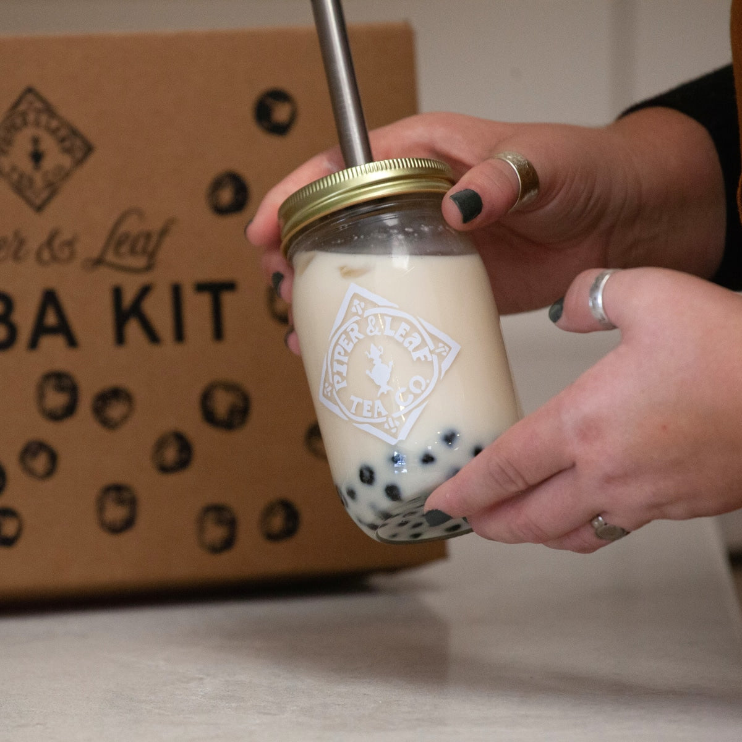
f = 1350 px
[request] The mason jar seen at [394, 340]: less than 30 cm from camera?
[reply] No.
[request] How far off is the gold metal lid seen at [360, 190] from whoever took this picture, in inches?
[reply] 20.1 in.
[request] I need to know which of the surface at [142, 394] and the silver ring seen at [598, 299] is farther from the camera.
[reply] The surface at [142, 394].
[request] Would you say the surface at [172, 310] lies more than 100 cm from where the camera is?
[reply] No.
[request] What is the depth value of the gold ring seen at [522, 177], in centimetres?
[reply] 57.2 cm.
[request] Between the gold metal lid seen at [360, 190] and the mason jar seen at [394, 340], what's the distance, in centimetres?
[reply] 5.9 cm.
